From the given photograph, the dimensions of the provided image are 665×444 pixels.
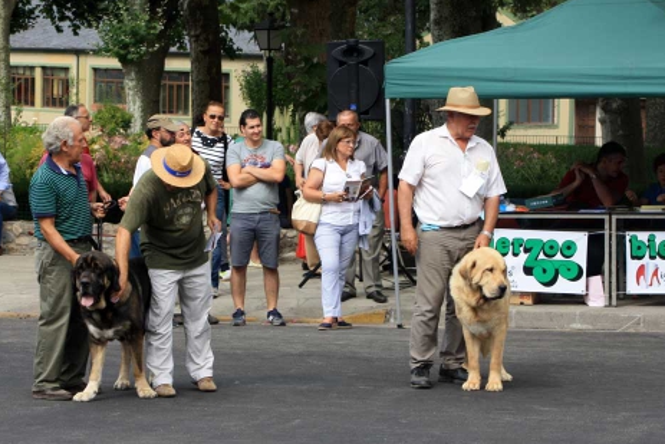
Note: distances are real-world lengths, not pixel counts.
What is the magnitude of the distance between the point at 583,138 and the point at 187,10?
56648mm

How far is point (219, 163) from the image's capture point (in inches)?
568

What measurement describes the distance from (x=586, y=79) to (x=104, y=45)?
43136 mm

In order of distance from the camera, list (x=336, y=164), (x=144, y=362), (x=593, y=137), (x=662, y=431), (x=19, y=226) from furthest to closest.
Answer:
(x=593, y=137), (x=19, y=226), (x=336, y=164), (x=144, y=362), (x=662, y=431)

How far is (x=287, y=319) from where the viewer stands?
48.7ft

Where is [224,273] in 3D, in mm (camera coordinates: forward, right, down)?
(17419, -1214, 583)

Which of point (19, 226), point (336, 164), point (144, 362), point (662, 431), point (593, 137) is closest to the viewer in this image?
point (662, 431)

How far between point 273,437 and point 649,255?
7213mm

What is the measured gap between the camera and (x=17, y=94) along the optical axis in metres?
75.8

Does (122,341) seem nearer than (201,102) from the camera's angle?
Yes

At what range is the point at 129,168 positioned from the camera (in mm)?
24877

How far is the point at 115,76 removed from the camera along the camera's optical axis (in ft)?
245

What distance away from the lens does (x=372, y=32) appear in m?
43.2

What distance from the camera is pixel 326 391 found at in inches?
400

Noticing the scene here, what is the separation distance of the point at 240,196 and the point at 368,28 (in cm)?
3142

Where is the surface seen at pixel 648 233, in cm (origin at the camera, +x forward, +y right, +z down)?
(1487, 303, 11)

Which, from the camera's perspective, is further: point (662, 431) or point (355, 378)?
point (355, 378)

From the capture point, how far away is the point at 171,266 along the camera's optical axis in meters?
9.88

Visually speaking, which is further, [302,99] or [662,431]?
[302,99]

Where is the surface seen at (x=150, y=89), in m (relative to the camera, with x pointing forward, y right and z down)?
(57.91, -6.83, -4.95)

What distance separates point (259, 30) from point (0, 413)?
18.7 m

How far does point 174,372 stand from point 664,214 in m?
5.77

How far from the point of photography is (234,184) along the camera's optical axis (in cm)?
1371
